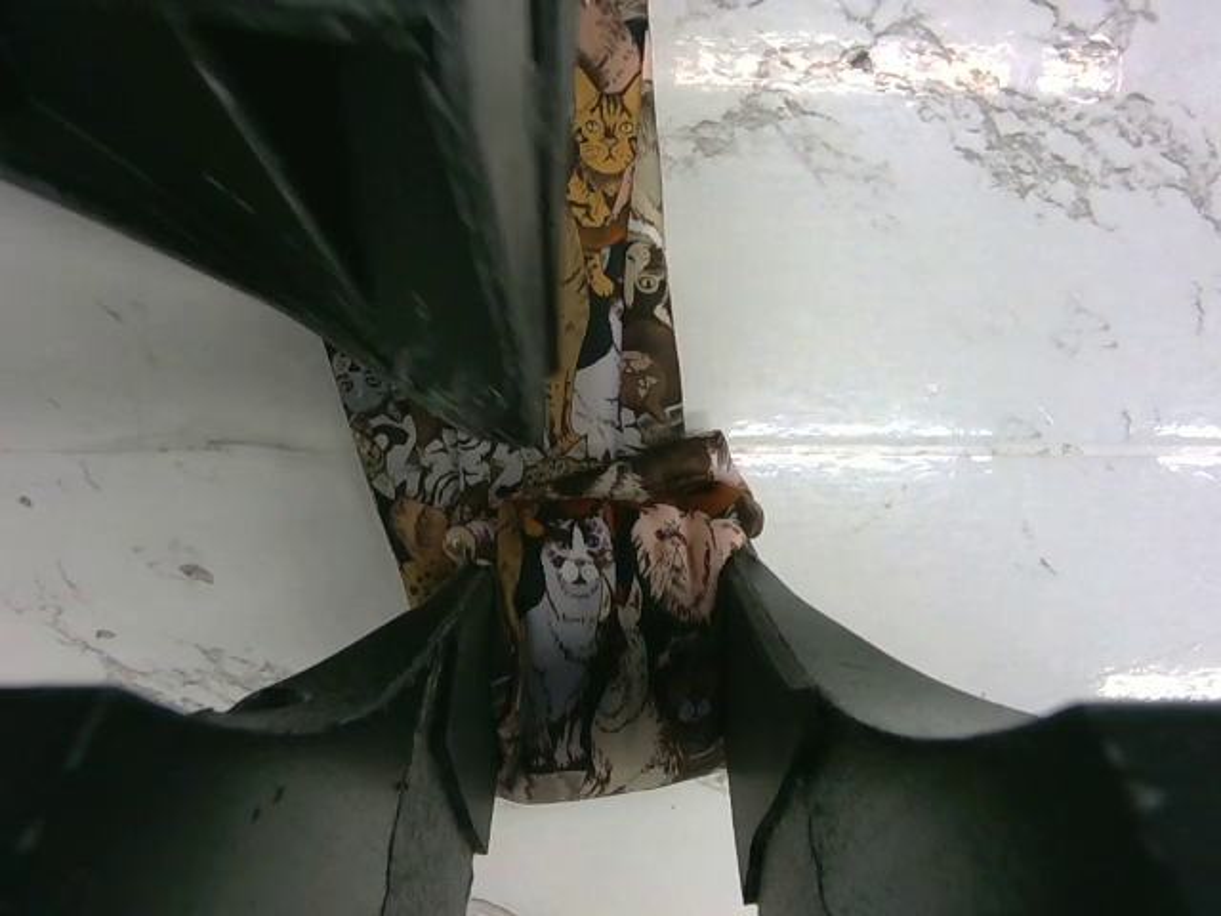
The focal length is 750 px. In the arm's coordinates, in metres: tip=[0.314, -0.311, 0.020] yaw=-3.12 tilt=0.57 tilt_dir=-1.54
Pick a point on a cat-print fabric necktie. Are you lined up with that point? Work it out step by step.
Cat-print fabric necktie: pixel (607, 525)
Spot straight below the gripper: (613, 555)
Error right in the picture ≈ 0.000 m
Error up in the picture ≈ 0.017 m
Picture right, in the arm's axes = (cos(yaw), sin(yaw)) = (cos(-3.12), sin(-3.12)) = (-1.000, -0.022)
Picture up, in the arm's axes = (-sin(yaw), cos(yaw)) = (0.022, -1.000)
Move = error right × picture right + error up × picture up = 0.000 × (-1.000, -0.022) + 0.017 × (0.022, -1.000) = (0.000, -0.017) m
Target = tip + move = (0.314, -0.311) + (0.000, -0.017) = (0.314, -0.328) m
Distance to move = √(0.000² + (-0.017)²) = 0.017 m
Lined up (within 0.02 m)? 0.017 < 0.02, so yes
